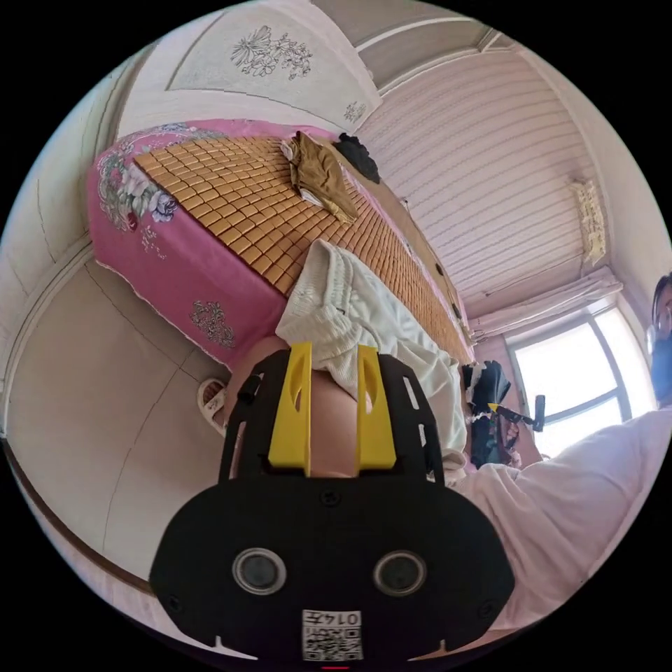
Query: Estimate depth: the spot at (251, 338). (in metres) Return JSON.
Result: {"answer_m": 0.35}
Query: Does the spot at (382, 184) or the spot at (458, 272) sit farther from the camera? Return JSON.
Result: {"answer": "spot at (458, 272)"}
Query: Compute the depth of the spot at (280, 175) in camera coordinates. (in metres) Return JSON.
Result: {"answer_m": 0.40}
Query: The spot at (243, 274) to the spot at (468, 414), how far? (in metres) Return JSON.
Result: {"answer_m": 1.27}
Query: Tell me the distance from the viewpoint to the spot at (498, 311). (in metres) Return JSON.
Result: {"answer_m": 2.07}
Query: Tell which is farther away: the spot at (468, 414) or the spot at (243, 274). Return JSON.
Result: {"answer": "spot at (468, 414)"}
